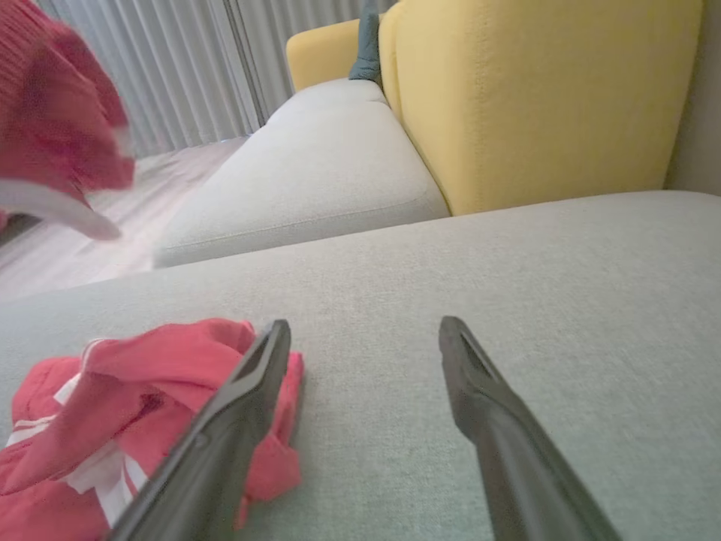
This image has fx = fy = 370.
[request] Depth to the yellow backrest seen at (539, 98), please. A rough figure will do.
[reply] ~0.50 m
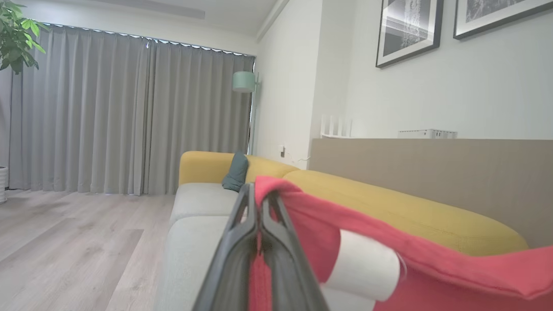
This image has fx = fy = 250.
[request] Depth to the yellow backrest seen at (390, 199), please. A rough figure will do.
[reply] ~0.82 m
